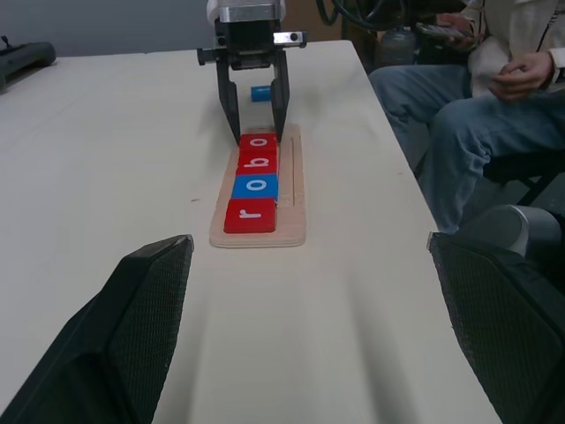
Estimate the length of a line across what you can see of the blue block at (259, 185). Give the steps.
Actual size ≈ 3.4 cm
Edges: (233, 185), (278, 186)
Size in the image = √((278 − 233)² + (186 − 185)²) = 45 px
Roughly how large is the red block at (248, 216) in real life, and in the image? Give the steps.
Actual size ≈ 3.3 cm
Edges: (226, 216), (275, 216)
Size in the image = 275 − 226 = 49 px
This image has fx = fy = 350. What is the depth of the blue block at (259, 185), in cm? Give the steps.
Distance = focal length × actual size ÷ size in the image = 350 × 3.4 ÷ 45 = 26.4 cm
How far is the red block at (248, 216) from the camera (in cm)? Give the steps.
Distance = focal length × actual size ÷ size in the image = 350 × 3.3 ÷ 49 = 23.6 cm
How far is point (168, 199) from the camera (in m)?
0.266
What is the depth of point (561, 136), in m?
0.855
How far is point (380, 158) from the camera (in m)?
0.297
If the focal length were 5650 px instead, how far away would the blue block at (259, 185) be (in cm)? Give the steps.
Distance = focal length × actual size ÷ size in the image = 5650 × 3.4 ÷ 45 = 426.9 cm
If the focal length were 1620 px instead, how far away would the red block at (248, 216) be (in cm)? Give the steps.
Distance = focal length × actual size ÷ size in the image = 1620 × 3.3 ÷ 49 = 109.1 cm
